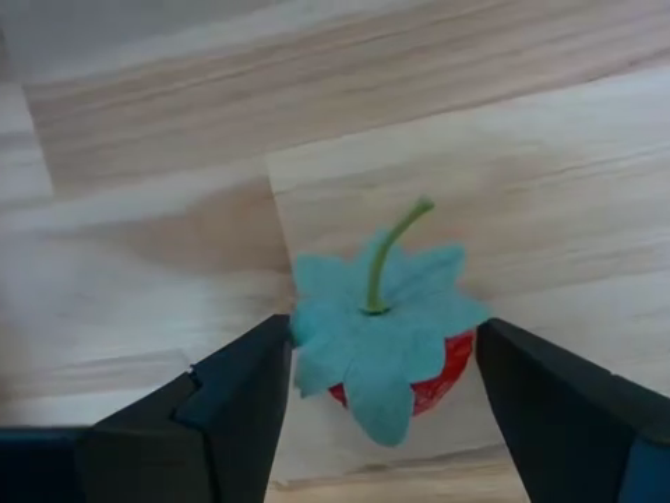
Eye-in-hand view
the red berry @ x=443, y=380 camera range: 10 centimeters.
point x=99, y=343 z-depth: 13 centimeters.
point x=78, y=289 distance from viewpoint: 13 centimeters.
